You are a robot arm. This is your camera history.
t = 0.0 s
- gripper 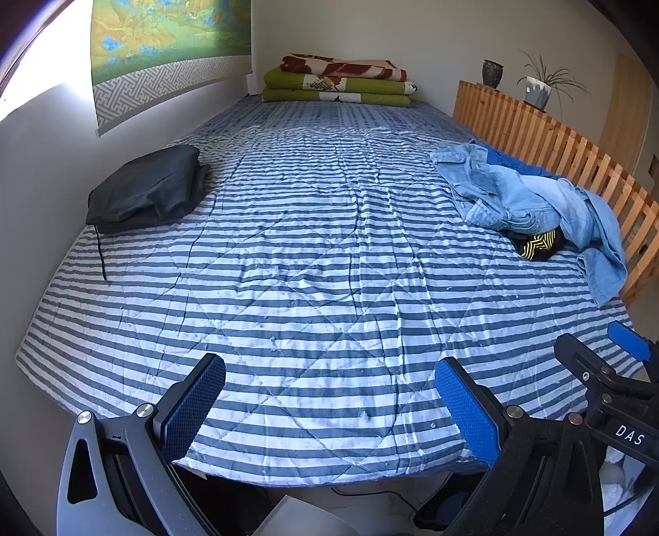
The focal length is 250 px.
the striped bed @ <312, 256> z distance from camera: 35.9 centimetres
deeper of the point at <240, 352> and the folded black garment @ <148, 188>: The folded black garment @ <148, 188>
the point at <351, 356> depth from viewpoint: 26.4 centimetres
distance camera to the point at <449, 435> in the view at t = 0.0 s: 19.9 centimetres
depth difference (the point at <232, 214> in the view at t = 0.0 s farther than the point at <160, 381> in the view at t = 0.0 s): 19.6 centimetres
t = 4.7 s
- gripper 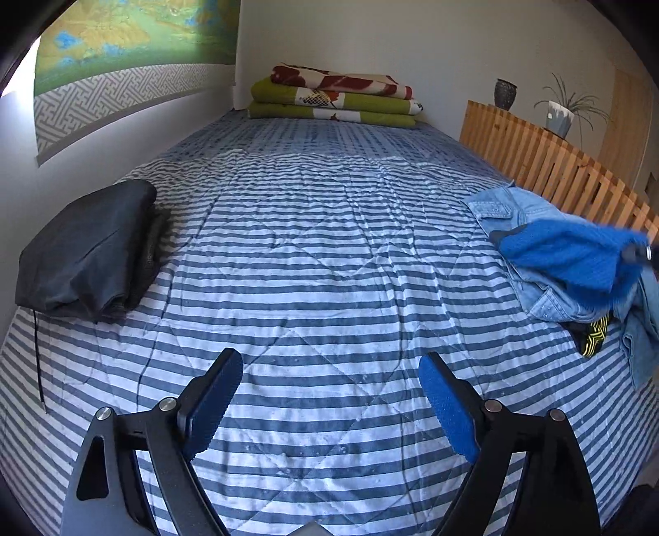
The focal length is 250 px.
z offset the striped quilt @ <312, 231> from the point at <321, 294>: 8.3 centimetres
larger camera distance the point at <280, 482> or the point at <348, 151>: The point at <348, 151>
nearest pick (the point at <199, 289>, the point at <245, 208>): The point at <199, 289>
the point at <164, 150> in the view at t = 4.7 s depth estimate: 71.6 centimetres
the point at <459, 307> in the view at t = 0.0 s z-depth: 30.4 centimetres
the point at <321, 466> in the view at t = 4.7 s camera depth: 15.9 centimetres
